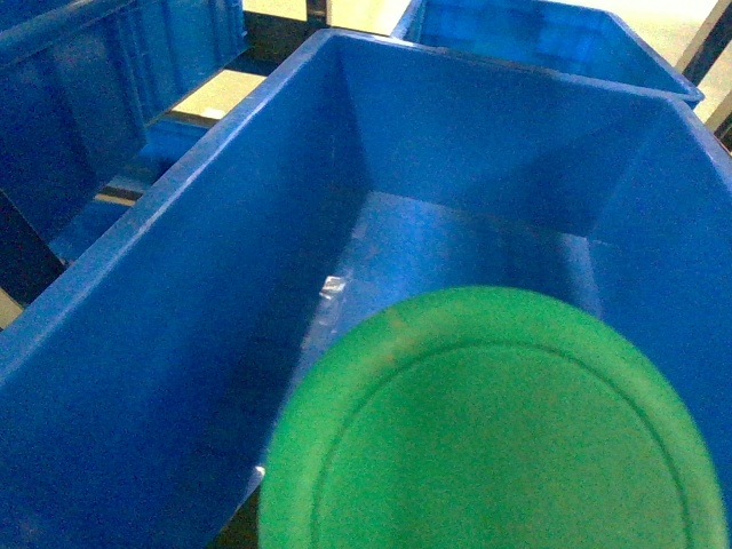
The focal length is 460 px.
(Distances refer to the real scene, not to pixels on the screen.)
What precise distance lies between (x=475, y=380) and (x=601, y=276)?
469mm

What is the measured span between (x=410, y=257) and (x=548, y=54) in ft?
1.893

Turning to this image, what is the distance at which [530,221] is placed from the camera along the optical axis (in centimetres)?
54.2

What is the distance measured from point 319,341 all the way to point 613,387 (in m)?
0.330

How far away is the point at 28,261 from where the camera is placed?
0.264 metres

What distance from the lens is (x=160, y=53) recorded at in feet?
2.006

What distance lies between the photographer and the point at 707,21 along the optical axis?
72.7 cm

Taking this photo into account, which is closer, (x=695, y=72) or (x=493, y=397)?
(x=493, y=397)

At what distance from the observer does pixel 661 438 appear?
0.072m

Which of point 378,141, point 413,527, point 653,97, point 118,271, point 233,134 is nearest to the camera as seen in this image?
point 413,527

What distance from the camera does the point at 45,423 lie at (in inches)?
6.79

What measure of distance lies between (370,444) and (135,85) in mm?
580

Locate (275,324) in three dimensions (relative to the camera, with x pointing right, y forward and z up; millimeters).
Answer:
(-85, 395, -35)

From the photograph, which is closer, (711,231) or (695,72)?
(711,231)

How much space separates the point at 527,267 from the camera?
495mm

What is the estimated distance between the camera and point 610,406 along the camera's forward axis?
0.073 metres

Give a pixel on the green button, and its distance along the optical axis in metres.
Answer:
[492,423], 0.072 metres

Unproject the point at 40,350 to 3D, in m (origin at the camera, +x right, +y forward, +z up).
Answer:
(-0.121, 0.165, -0.024)
